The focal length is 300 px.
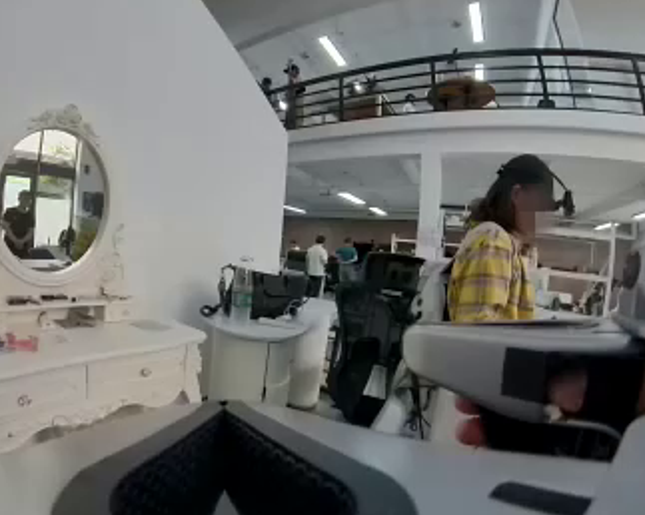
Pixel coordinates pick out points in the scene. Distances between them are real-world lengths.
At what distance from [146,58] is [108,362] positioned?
4.411 feet

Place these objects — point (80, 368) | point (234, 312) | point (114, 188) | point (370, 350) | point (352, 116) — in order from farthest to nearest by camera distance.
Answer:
point (352, 116) → point (370, 350) → point (234, 312) → point (114, 188) → point (80, 368)

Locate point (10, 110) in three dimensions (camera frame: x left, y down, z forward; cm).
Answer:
(98.6, -52.4, 59.5)

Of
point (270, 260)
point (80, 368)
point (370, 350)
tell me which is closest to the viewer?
point (80, 368)

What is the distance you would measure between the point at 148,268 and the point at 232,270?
1.370 ft

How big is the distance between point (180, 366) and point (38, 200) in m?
0.830

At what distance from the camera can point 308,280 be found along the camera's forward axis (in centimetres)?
167.7

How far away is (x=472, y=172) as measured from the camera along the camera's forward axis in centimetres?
472.1

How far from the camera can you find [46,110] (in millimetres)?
713

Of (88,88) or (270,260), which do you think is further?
(270,260)

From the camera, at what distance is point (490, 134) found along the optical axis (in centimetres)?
363.4

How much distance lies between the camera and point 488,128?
362.9cm

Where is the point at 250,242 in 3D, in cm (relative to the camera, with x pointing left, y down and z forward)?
(49.2, -10.7, 206.4)

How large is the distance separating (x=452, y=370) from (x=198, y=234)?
1.614 m

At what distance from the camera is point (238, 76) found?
1.767m

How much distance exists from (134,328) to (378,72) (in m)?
4.898

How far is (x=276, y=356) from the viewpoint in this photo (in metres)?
1.364

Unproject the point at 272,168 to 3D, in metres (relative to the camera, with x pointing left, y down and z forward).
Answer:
(0.358, -0.682, 2.249)

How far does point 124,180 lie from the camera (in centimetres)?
107.3

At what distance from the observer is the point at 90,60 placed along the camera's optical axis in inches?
33.12

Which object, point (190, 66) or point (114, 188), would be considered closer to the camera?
point (114, 188)

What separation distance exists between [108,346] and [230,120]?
151.3 centimetres

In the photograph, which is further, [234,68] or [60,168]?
[234,68]
